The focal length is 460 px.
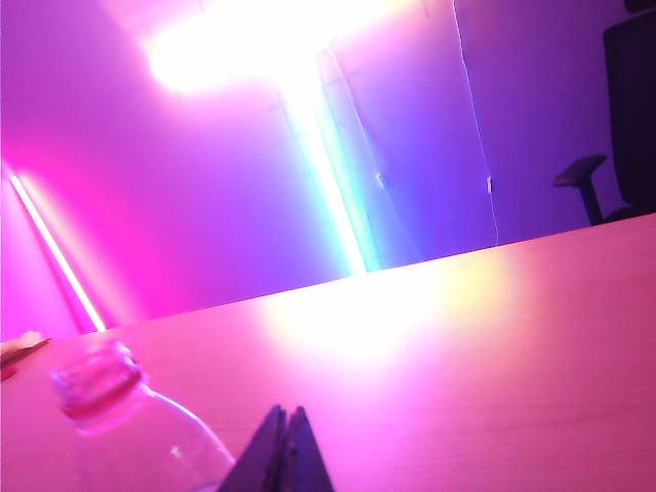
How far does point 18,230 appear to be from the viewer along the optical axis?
2.288 metres

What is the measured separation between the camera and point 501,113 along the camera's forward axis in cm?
168.4

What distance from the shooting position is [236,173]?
2058mm

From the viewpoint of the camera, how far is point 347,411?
0.477m

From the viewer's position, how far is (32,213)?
7.808 feet

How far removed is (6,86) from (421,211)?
1.996 meters

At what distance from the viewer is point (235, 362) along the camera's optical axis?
2.207 ft

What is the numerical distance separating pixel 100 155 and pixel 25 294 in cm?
78.1

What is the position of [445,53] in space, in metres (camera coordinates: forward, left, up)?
(1.676, -0.399, 0.683)

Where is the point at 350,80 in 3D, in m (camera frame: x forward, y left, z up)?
(1.804, -0.062, 0.634)

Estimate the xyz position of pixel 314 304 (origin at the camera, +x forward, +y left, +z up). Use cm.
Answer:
(77.0, 3.3, -10.0)

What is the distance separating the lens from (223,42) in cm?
186.4

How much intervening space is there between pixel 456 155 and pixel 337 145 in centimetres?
47.5

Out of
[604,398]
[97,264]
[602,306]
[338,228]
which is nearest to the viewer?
[604,398]

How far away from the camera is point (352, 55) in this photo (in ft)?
5.804

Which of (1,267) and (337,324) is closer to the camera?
(337,324)

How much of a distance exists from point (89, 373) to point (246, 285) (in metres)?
2.008

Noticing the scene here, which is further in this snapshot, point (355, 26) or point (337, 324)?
point (355, 26)

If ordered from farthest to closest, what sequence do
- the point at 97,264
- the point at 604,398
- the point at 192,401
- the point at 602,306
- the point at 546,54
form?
the point at 97,264 → the point at 546,54 → the point at 192,401 → the point at 602,306 → the point at 604,398

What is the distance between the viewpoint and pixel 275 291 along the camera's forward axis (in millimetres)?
2243

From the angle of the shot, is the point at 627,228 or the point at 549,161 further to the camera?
the point at 549,161

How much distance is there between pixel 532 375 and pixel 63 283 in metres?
2.586

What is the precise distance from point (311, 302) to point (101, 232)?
1925mm
